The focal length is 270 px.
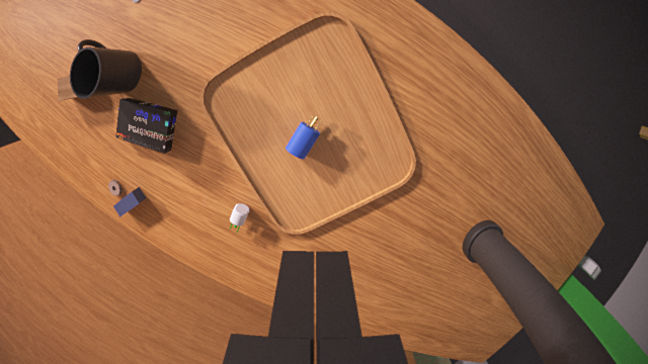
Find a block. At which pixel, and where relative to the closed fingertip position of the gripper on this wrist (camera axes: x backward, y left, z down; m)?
(130, 201), offset (-0.272, 0.338, -0.001)

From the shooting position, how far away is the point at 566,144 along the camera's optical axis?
43.75 inches

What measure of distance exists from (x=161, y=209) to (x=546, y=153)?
0.742 meters

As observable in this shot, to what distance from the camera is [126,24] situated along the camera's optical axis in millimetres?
308

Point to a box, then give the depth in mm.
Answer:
(146, 124), 347 mm

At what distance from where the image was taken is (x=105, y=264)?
1.893 feet

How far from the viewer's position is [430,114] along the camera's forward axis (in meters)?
0.381

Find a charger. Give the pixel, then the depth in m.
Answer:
[239,215], 0.391 m

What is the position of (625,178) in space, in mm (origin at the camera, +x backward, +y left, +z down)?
(-1214, -2496, -29)

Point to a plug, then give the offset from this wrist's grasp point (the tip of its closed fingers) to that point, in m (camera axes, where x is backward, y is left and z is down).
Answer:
(303, 139), offset (-0.236, 0.024, -0.093)

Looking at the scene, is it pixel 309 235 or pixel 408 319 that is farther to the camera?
pixel 408 319

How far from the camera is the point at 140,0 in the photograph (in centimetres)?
29.6

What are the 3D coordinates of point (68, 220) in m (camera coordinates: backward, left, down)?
(-0.577, 0.815, 0.124)

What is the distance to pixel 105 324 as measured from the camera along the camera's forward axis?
44.2 cm

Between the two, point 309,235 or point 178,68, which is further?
point 309,235

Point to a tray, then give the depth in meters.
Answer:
(295,91), 0.362 meters

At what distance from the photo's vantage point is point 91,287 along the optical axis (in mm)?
488

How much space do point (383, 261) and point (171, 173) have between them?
15.82 inches

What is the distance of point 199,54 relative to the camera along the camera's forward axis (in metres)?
0.339

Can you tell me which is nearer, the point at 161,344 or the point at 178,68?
the point at 178,68

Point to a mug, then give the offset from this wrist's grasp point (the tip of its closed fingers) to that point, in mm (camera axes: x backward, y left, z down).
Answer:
(112, 71), offset (-152, 288, -189)

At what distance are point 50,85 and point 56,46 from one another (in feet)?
0.274

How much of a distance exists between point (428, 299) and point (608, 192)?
82.98 inches
